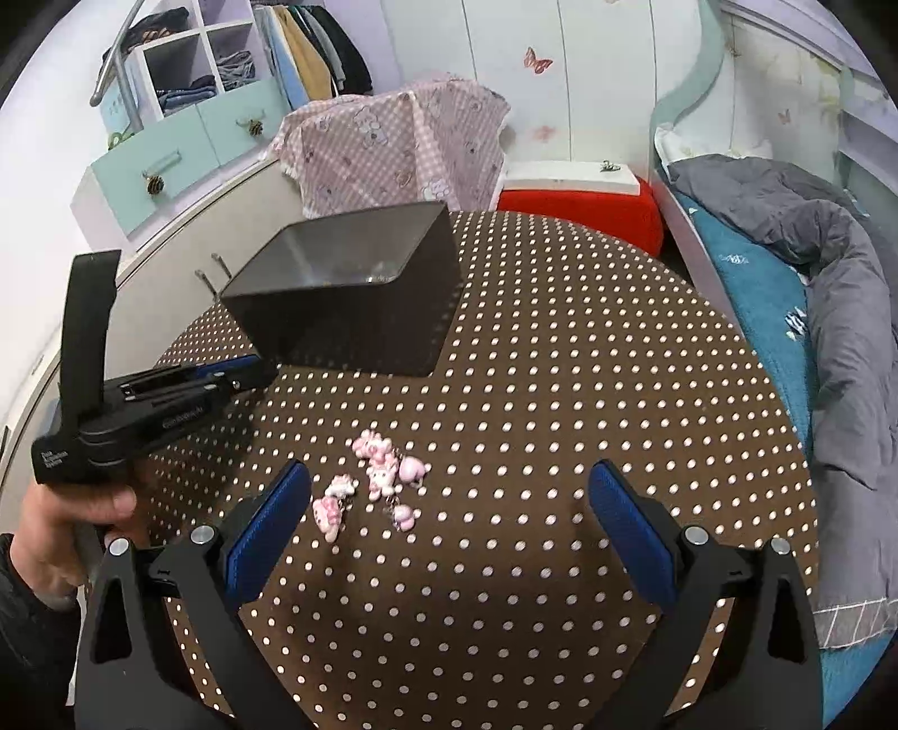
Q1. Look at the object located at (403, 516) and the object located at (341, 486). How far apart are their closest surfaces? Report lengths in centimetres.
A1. 2.5 cm.

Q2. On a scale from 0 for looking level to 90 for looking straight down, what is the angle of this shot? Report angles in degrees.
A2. 48°.

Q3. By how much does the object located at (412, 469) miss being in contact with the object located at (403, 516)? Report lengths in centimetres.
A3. 1.4 cm.

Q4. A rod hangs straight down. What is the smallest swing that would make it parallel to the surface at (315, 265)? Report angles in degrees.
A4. 89°.

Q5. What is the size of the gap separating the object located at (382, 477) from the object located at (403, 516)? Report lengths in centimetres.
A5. 1.0 cm.

